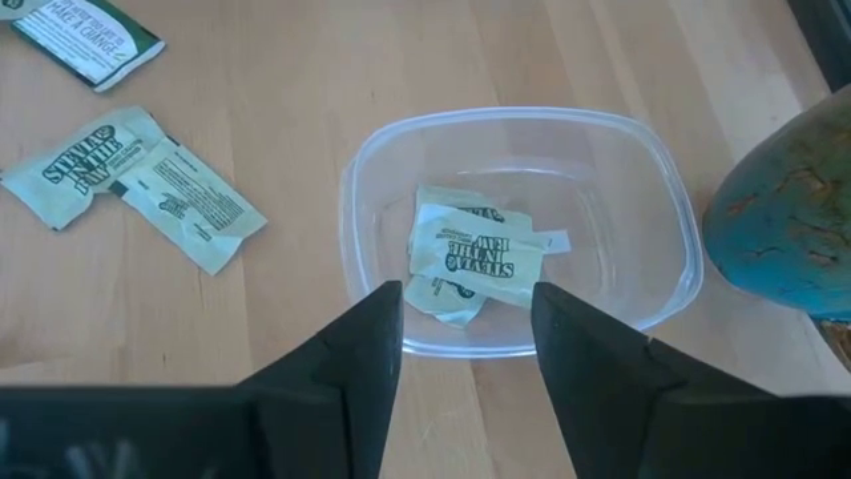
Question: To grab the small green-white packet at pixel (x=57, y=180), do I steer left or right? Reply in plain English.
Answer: The small green-white packet at pixel (x=57, y=180)? left.

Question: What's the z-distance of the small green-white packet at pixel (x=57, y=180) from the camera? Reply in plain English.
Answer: About 0.183 metres from the camera.

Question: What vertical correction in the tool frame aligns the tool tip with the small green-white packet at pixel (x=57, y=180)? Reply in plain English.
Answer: Target offset 0.015 metres up.

